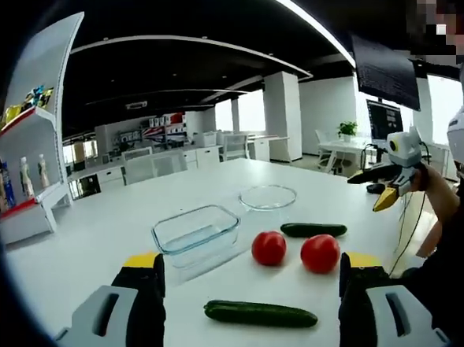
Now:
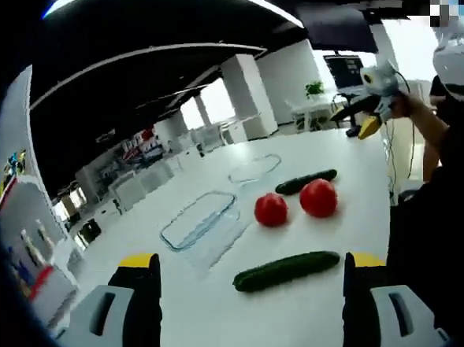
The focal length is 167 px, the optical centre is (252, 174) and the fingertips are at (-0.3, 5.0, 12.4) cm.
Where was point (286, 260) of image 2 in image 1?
[263, 306]
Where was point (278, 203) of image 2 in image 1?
[279, 244]
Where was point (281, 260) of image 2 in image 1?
[259, 304]
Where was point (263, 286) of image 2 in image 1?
[233, 321]
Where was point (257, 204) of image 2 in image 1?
[258, 237]
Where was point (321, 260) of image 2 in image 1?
[301, 317]
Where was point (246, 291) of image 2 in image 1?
[215, 319]
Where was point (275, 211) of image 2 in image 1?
[273, 251]
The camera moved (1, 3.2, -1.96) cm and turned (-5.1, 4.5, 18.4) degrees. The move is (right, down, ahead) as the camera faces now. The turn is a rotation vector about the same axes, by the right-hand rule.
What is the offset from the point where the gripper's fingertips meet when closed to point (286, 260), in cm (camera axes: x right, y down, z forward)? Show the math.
Match in image 1: (263, 306)
Lens distortion: too large to triangulate
Depth by eye ≈ 22.0 cm
Right of the camera ≈ 5.0 cm
Down from the camera ≈ 12.8 cm
From the fingertips = (right, down, depth) − fingertips = (5.0, 12.8, 22.0) − (-0.3, 5.0, 12.4) = (5.3, 7.8, 9.6) cm
Between the fingers? no
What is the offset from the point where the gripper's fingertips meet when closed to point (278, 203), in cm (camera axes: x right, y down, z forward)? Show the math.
Match in image 1: (279, 244)
Lens distortion: too large to triangulate
Depth by eye ≈ 33.2 cm
Right of the camera ≈ 5.3 cm
Down from the camera ≈ 5.9 cm
From the fingertips = (right, down, depth) − fingertips = (5.3, 5.9, 33.2) − (-0.3, 5.0, 12.4) = (5.6, 0.9, 20.8) cm
Between the fingers? no
